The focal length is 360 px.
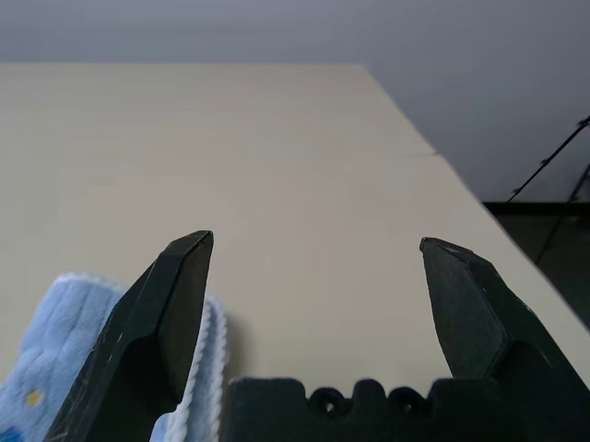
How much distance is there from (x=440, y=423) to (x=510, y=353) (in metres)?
0.03

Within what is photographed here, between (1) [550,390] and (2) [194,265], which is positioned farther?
(2) [194,265]

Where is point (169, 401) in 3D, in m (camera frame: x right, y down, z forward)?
(-0.028, 0.042, 0.083)

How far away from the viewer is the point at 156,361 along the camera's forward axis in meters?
0.07

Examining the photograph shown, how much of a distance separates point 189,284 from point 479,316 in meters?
0.07

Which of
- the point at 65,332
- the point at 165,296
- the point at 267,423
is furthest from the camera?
the point at 65,332

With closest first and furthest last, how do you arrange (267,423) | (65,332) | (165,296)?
(267,423)
(165,296)
(65,332)

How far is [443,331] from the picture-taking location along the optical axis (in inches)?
4.06

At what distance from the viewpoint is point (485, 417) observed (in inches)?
2.26

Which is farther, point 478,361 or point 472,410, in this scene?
point 478,361

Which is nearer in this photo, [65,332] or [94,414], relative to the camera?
[94,414]

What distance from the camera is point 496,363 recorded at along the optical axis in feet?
0.26

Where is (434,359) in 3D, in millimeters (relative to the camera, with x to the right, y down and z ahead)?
(95, 92, 237)

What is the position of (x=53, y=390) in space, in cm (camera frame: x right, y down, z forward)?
(-11.5, 8.3, 17.5)

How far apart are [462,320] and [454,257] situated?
1.7 centimetres

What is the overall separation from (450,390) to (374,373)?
182mm

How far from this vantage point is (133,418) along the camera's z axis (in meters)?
0.07

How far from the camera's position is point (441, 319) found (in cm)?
10.6

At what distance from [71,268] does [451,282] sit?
282 millimetres

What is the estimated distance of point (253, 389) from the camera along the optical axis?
60 mm

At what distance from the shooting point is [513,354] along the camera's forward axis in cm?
7.6

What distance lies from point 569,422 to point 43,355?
0.707 ft

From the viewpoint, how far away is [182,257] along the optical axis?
3.62 inches
